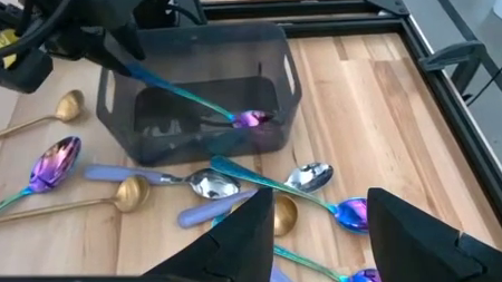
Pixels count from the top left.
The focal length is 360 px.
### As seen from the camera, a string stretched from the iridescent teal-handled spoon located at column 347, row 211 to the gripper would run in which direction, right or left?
Left

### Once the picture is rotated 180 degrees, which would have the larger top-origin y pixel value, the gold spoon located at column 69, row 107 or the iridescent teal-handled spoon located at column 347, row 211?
The gold spoon

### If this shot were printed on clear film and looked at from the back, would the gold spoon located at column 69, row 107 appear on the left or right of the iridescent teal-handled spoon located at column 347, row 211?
Right

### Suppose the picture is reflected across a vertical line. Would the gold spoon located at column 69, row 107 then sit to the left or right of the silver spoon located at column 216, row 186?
Right

